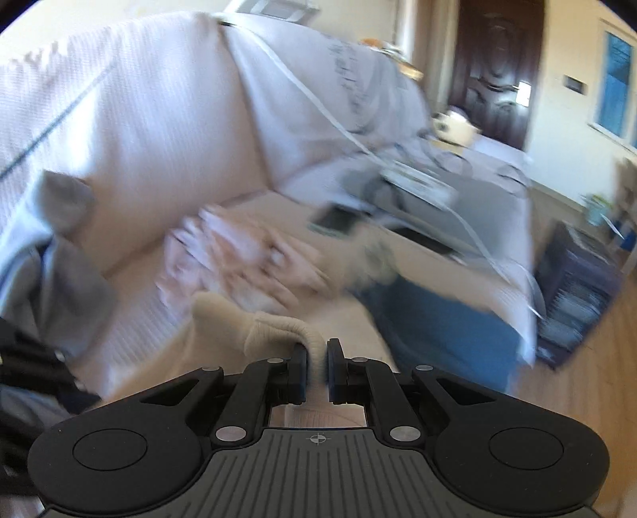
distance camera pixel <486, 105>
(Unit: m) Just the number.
2.64

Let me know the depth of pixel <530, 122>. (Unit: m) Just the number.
2.32

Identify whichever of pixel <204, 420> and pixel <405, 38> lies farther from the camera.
pixel <405, 38>

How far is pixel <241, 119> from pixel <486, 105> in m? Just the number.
3.35

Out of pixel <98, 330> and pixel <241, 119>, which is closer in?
pixel <98, 330>

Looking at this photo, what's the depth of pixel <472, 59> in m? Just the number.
2.42

